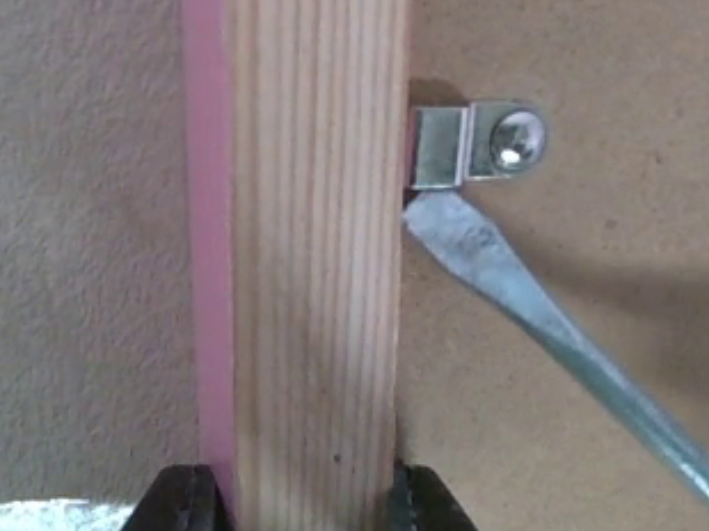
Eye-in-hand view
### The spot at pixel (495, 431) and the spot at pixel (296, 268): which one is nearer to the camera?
The spot at pixel (296, 268).

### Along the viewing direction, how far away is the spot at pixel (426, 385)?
10.0 centimeters.

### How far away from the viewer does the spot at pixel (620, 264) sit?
9.9 centimeters.

